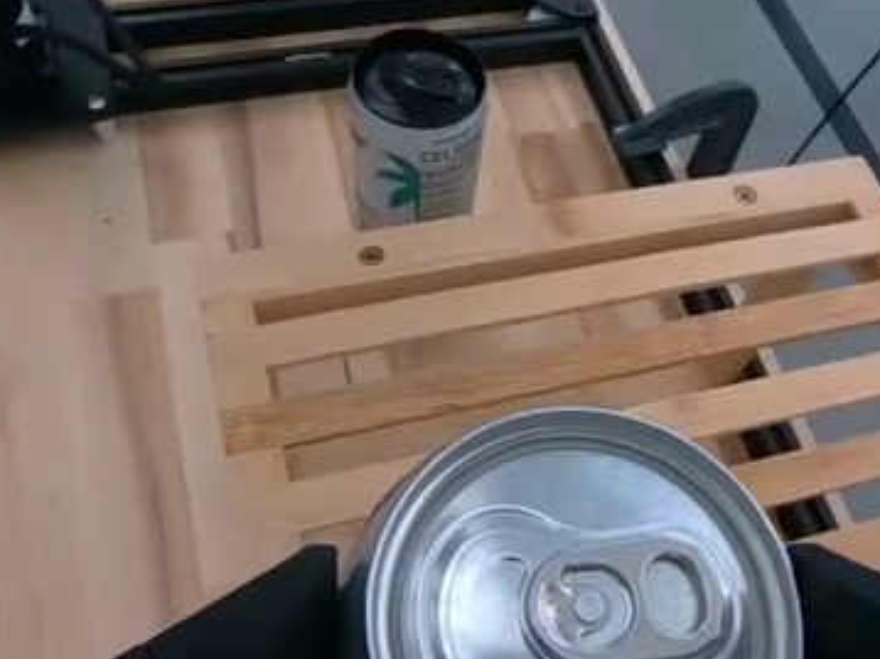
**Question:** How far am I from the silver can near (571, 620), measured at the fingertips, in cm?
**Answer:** 1.4 centimetres.

